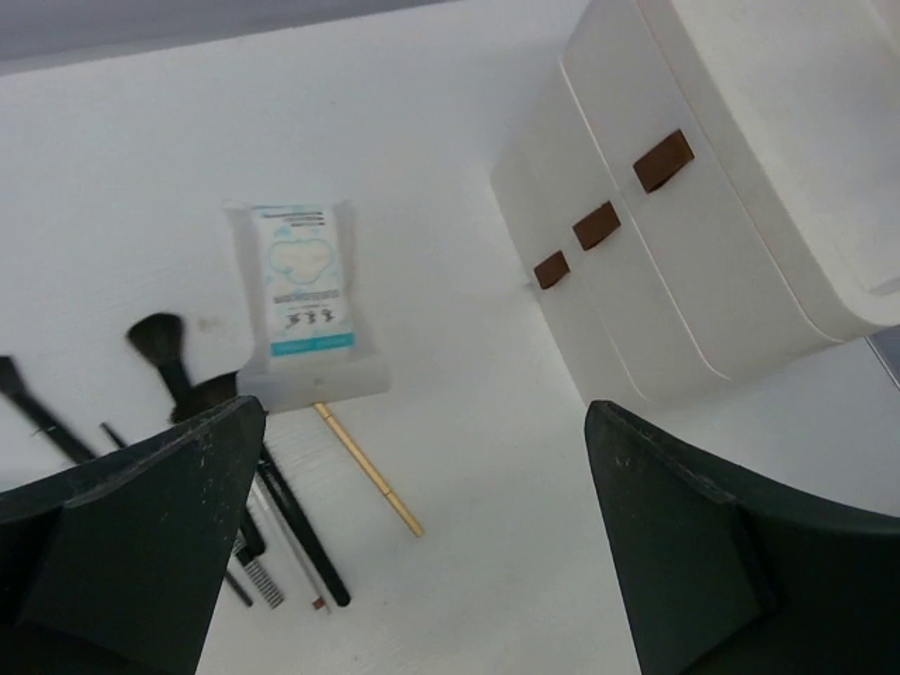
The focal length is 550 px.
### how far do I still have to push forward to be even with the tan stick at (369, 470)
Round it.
approx. 0.11 m

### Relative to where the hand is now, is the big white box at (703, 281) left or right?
right

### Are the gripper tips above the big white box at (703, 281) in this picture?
no

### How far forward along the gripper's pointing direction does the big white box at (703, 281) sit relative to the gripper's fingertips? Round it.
approx. 0.18 m

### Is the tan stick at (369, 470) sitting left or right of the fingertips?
left

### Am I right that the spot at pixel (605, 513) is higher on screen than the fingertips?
no

